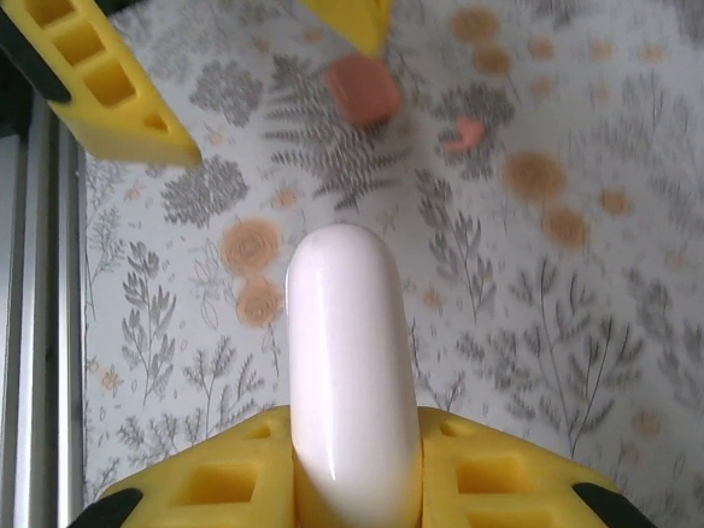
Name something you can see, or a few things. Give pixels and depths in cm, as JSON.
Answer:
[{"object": "white case", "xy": [348, 351], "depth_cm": 7.6}, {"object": "coral earbud", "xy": [465, 134], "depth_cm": 32.3}, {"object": "coral case", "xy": [361, 89], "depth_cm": 33.3}]

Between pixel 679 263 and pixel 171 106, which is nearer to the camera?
pixel 679 263

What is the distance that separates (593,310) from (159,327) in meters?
0.264

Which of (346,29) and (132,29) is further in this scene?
(132,29)

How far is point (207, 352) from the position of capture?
28.7cm

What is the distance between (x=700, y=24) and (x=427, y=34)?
20.6 centimetres

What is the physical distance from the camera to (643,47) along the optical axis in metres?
0.348

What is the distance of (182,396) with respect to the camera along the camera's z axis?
0.913ft

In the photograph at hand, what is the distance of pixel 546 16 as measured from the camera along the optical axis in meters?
0.369

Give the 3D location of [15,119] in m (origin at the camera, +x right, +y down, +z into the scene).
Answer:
(-0.269, -0.115, 0.368)

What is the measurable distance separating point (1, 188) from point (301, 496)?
39.6 cm

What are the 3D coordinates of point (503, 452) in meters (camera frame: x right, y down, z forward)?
(0.023, 0.029, 0.072)

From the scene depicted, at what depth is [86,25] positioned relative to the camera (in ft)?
0.400

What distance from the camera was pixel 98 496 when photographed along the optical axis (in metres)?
0.062

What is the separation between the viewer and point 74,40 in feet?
0.401

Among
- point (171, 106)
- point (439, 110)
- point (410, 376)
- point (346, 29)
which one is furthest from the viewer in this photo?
point (171, 106)

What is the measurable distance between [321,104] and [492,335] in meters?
0.210

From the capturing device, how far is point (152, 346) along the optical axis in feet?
0.958
